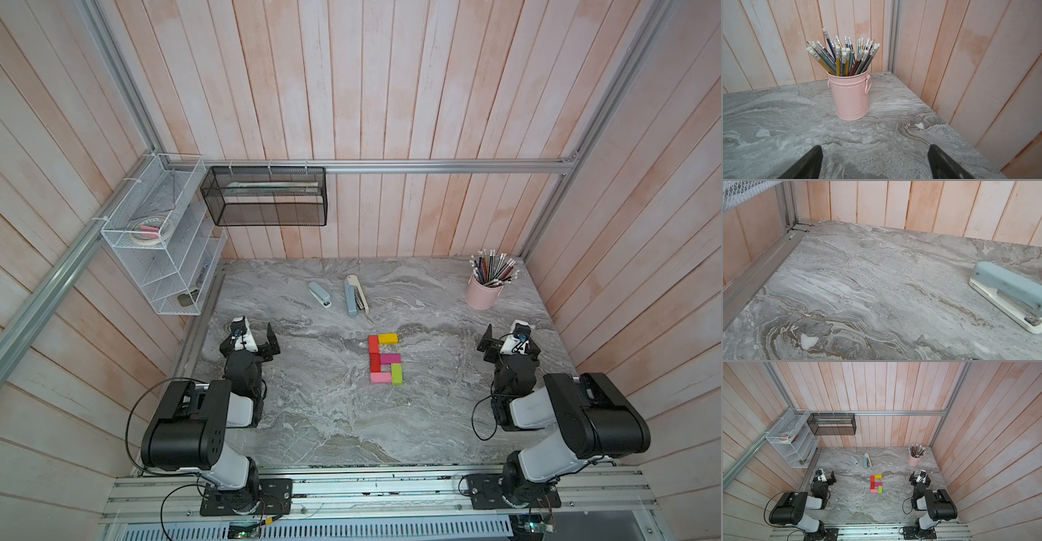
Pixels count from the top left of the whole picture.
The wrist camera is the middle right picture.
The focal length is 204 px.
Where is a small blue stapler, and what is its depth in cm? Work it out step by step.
Location: (1015, 295)
Endpoints: (1004, 313), (1022, 276)
Size in the image = sqrt((1022 - 1004)**2 + (313 - 276)**2) = 41 px
Real size ~ 5.1 cm
Depth = focal length * real size / size in the image = 204 * 5.1 / 41 = 25.4 cm
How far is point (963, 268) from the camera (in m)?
0.353
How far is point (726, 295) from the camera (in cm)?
29.6
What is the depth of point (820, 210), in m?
0.496
